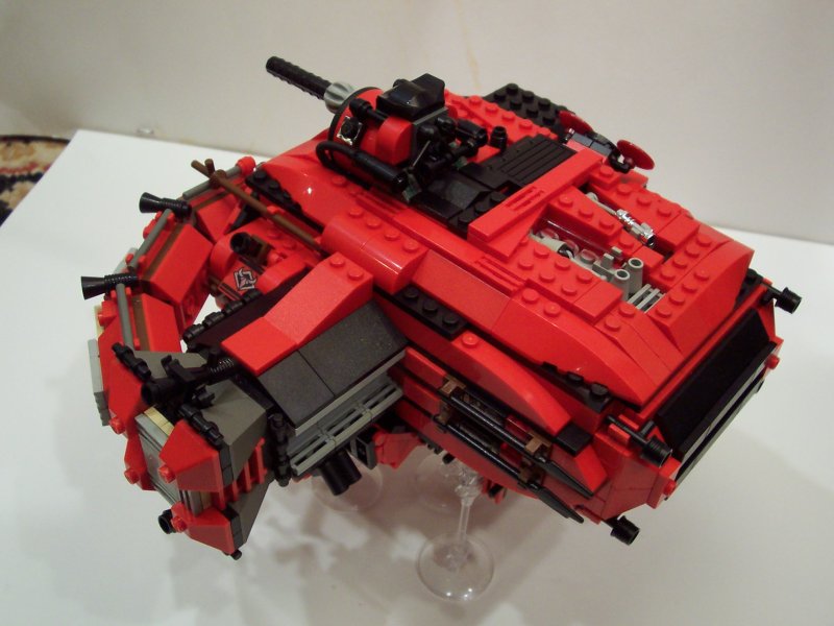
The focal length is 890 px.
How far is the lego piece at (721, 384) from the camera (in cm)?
28.1
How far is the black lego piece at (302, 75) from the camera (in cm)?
34.4
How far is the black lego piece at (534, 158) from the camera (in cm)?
31.1
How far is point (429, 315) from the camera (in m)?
0.27
